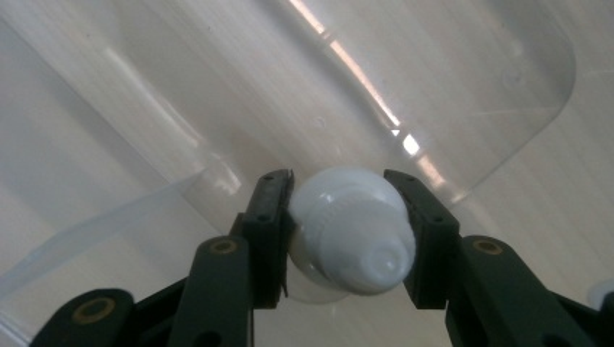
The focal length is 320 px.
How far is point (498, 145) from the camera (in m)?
0.152
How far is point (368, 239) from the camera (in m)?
0.069
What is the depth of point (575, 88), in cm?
14.8
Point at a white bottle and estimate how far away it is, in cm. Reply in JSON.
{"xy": [352, 233], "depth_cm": 7.1}
